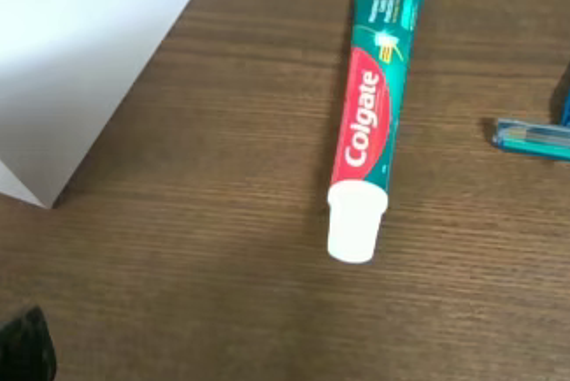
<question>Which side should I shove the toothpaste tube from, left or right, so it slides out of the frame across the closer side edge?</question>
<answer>left</answer>
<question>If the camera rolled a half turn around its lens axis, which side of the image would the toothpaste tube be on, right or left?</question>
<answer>left</answer>
